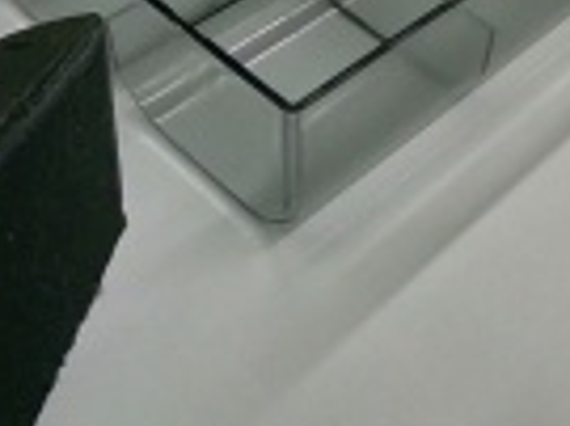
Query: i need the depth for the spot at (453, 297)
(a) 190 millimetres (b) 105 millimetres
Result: (a) 190 millimetres
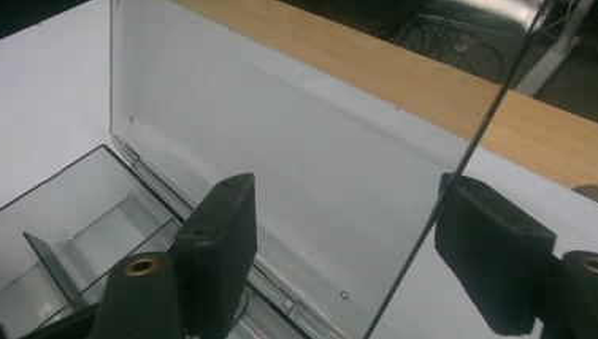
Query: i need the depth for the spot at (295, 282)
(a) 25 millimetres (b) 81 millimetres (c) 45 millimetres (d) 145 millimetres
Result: (d) 145 millimetres
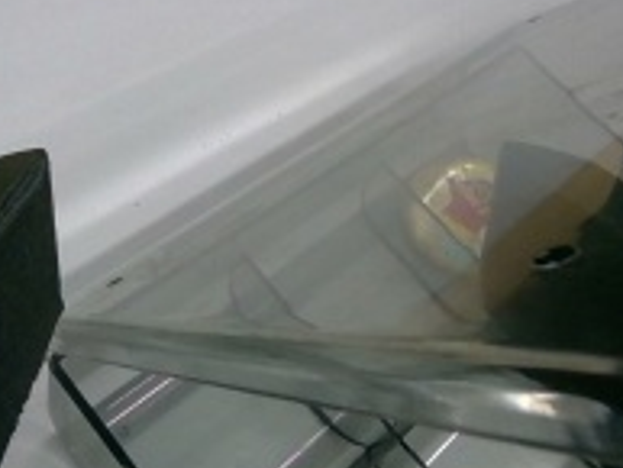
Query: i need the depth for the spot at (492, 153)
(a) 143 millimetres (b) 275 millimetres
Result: (b) 275 millimetres
